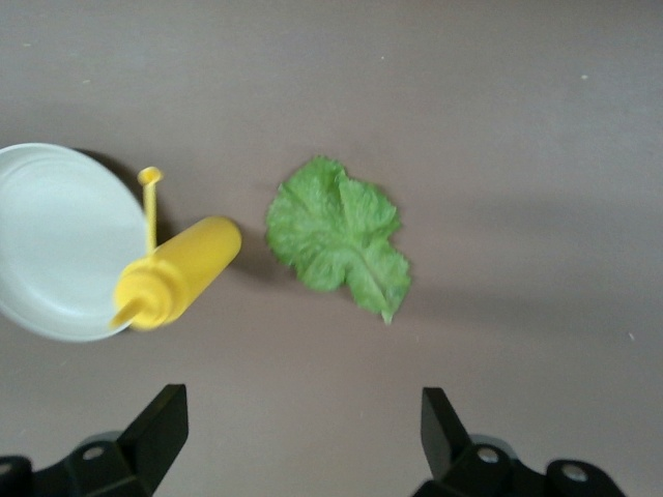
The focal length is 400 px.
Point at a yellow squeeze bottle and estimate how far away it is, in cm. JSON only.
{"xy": [160, 284], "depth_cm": 25.1}
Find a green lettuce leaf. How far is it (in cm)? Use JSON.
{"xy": [333, 223], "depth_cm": 37.0}
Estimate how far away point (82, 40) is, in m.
0.353
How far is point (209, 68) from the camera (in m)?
0.350
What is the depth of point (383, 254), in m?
0.375
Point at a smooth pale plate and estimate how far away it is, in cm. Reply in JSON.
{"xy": [73, 223], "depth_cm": 39.7}
